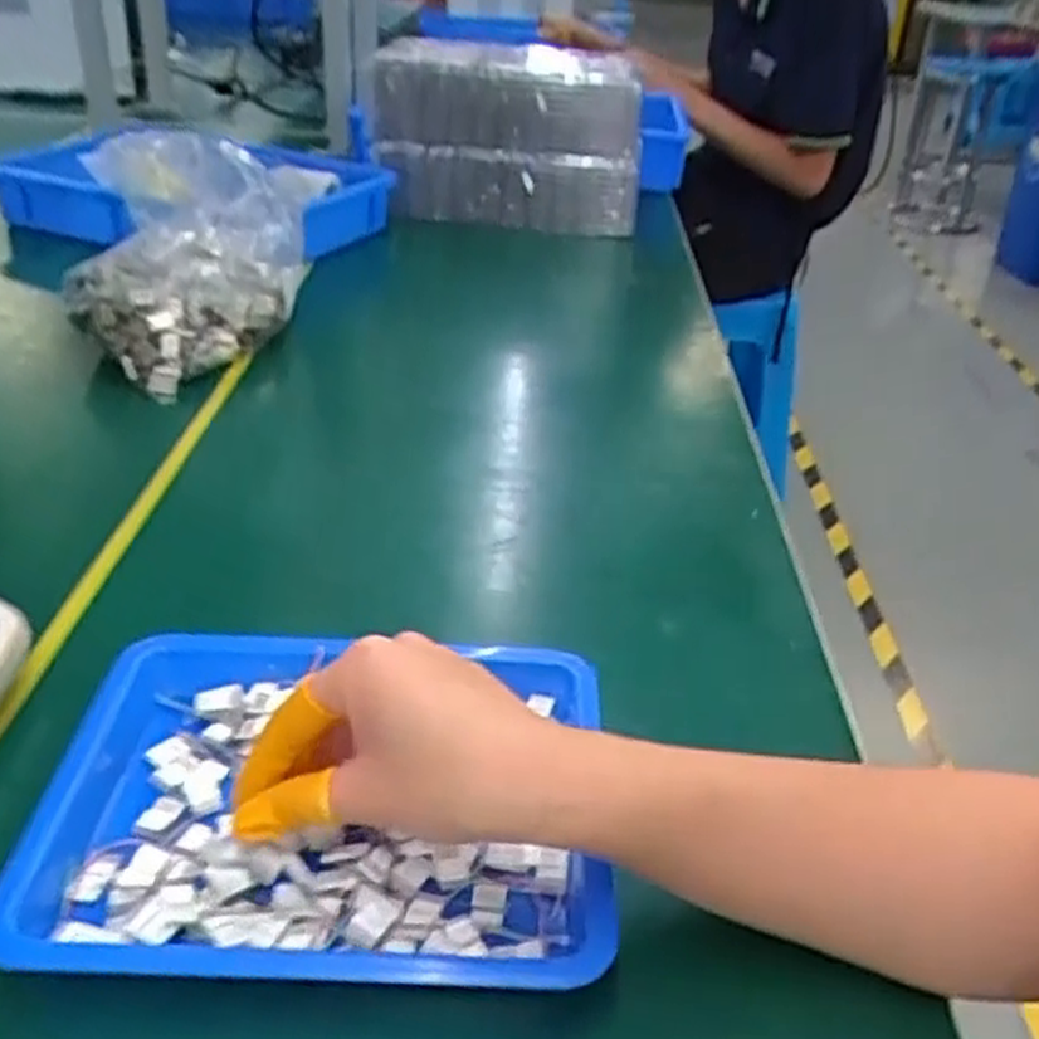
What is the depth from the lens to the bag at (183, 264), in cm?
79.8
